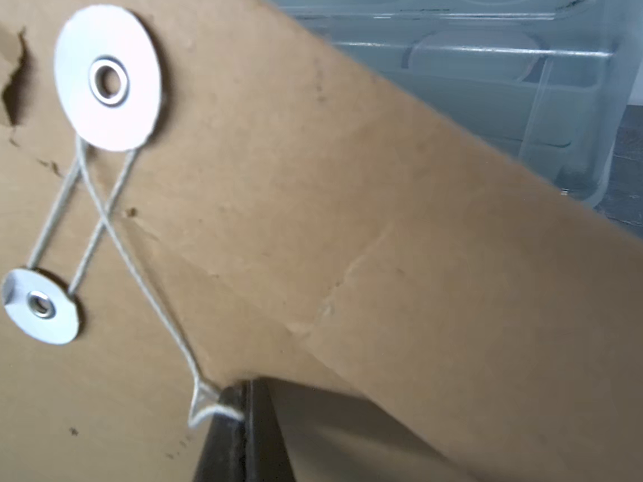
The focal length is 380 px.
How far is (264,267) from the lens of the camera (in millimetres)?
84

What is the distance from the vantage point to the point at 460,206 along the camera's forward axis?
7.3cm

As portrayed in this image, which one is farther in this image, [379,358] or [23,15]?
[379,358]

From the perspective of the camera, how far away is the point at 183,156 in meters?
0.07

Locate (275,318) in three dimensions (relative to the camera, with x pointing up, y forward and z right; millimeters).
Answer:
(-17, 90, -11)

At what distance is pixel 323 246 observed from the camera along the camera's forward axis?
0.261ft

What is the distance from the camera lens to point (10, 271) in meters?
0.09

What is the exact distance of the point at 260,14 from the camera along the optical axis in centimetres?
5.9

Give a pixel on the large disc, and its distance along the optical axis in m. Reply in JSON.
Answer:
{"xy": [108, 78], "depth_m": 0.064}

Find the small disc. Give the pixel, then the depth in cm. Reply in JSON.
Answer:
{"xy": [42, 306], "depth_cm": 9.6}

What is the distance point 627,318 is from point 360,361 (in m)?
0.05

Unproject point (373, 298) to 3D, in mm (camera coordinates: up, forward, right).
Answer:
(-11, 85, 10)

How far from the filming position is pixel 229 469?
73mm

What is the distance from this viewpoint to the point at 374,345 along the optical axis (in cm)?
9.1

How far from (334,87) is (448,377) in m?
0.06

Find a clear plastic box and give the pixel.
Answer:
[470, 24]

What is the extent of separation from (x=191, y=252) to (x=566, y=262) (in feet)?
0.23

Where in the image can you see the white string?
[137,274]

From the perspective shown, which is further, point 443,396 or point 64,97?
point 443,396
